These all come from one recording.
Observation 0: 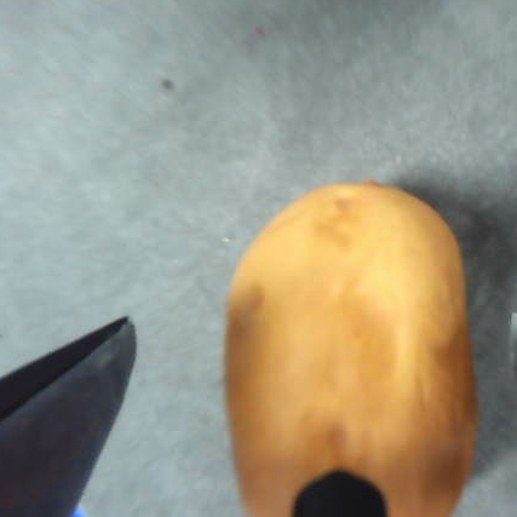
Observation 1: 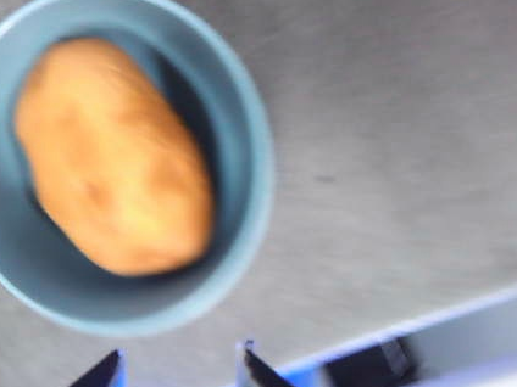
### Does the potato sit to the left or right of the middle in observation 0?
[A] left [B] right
B

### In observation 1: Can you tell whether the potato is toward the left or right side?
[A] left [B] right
A

